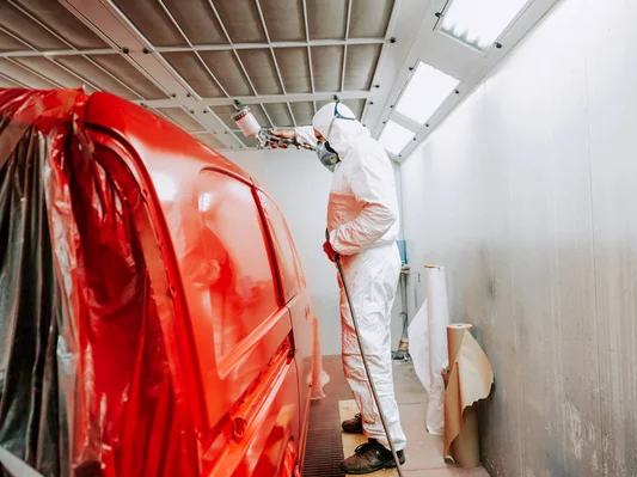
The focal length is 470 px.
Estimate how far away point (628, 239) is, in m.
1.303
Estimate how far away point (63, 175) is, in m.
0.867
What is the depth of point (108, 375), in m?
0.867
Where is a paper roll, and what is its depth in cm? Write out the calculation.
Pixel: (436, 346)
Edge pixels: (436, 265), (436, 434)
Size in pixels = 434 - 265 = 169 px
Actual size ≈ 90.3 cm
Depth = focal length · actual size / size in pixels = 470 · 90.3 / 169 = 251.1 cm
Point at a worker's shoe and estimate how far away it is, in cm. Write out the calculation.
Pixel: (371, 459)
Edge pixels: (338, 465), (403, 453)
Size in pixels = √((403 - 338)² + (465 - 453)²) = 66 px
Actual size ≈ 29.6 cm
Depth = focal length · actual size / size in pixels = 470 · 29.6 / 66 = 210.8 cm
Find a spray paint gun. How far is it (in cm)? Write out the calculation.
Pixel: (262, 133)
Edge pixels: (232, 116), (313, 150)
Size in pixels = √((313 - 232)² + (150 - 116)²) = 88 px
Actual size ≈ 49.0 cm
Depth = focal length · actual size / size in pixels = 470 · 49.0 / 88 = 261.7 cm
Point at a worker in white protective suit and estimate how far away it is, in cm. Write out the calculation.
Pixel: (363, 268)
Edge pixels: (345, 106), (381, 465)
Size in pixels = √((381 - 345)² + (465 - 106)²) = 361 px
Actual size ≈ 165.8 cm
Depth = focal length · actual size / size in pixels = 470 · 165.8 / 361 = 215.9 cm
